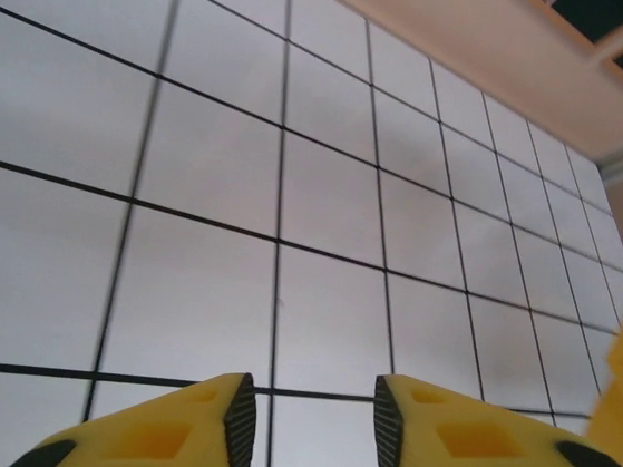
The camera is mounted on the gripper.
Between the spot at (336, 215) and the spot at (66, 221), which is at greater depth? the spot at (336, 215)
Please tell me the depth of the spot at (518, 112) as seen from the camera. 63 cm
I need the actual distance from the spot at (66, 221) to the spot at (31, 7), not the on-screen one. 14 cm
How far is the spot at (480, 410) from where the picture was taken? 7 cm
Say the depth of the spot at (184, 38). 33 cm
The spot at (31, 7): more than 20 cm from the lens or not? yes
